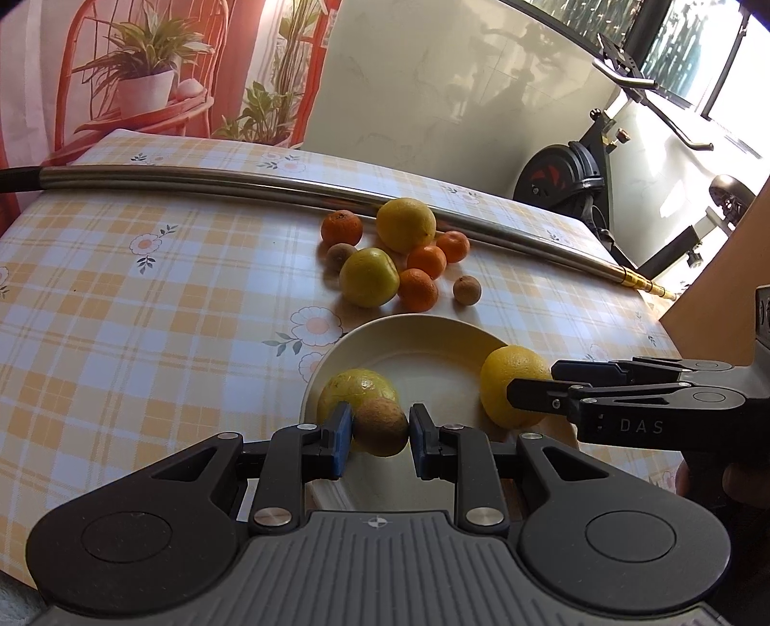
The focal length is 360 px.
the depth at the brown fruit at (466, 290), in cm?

About 32.3 centimeters from the camera.

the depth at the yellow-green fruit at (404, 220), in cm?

About 32.8 centimeters from the camera.

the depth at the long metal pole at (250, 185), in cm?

About 33.9 centimeters from the camera.

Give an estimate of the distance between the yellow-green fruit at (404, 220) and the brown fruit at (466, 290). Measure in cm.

Straight line: 8.6 centimeters.

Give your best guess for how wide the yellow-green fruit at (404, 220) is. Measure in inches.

Close to 2.2 inches.

